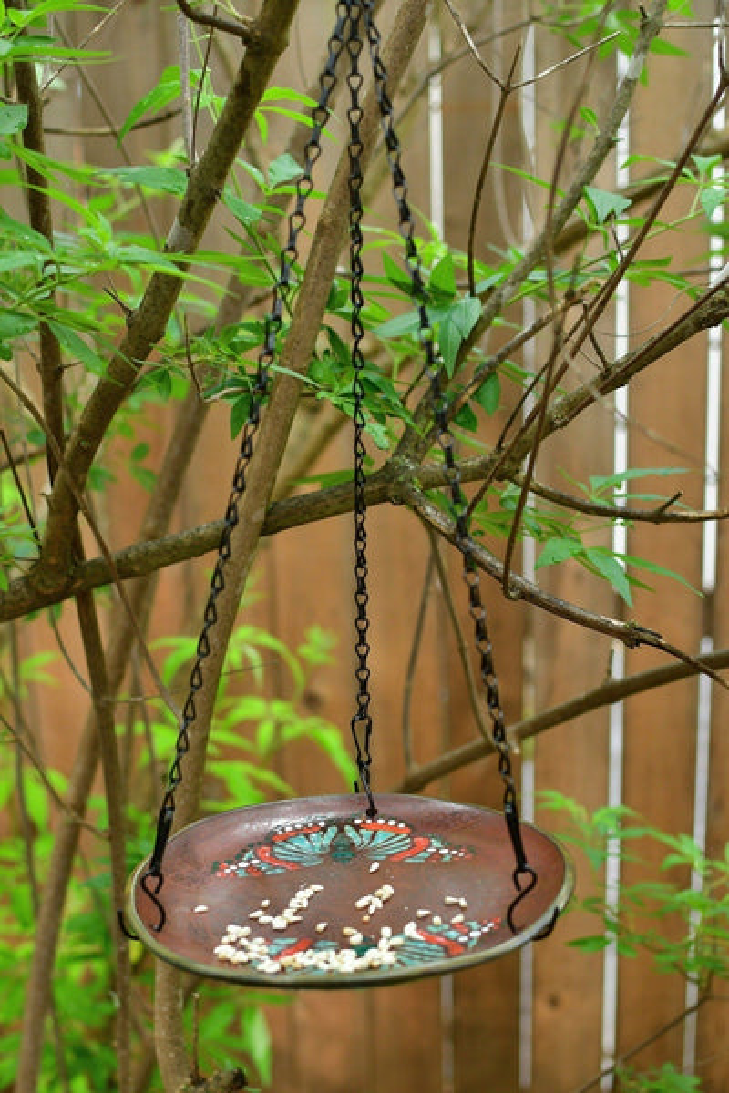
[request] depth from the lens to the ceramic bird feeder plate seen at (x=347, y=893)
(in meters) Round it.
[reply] 0.89 m
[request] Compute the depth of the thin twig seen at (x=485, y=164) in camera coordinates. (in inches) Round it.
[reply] 34 in
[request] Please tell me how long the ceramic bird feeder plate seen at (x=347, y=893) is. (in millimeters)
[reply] 231 mm
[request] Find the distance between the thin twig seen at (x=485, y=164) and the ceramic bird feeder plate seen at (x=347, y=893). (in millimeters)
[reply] 387 mm
